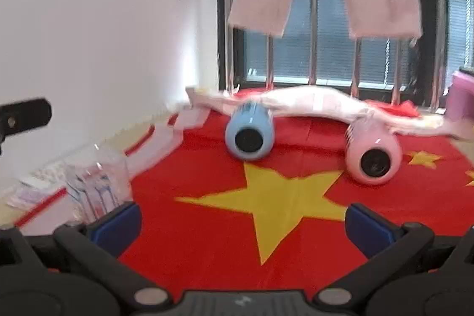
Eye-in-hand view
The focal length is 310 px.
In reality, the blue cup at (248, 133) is 0.076 metres wide.
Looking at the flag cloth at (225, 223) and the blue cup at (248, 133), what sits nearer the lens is the flag cloth.
